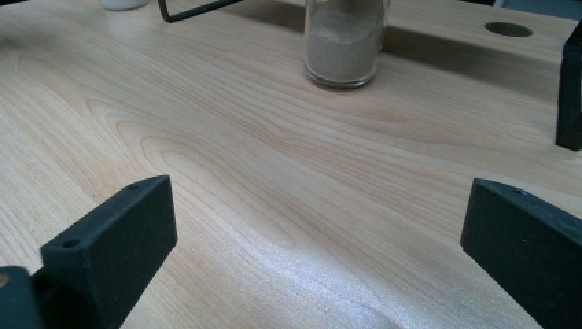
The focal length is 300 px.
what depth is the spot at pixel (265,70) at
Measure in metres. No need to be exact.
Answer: 0.25 m.
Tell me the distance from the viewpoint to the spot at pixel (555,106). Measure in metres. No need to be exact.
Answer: 0.21 m.
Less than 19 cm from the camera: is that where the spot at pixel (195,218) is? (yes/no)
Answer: Yes.
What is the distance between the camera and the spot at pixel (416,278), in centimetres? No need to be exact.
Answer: 12 cm.
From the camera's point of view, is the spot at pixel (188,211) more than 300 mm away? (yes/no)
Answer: No.
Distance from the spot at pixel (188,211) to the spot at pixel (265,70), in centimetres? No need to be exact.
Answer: 15 cm.
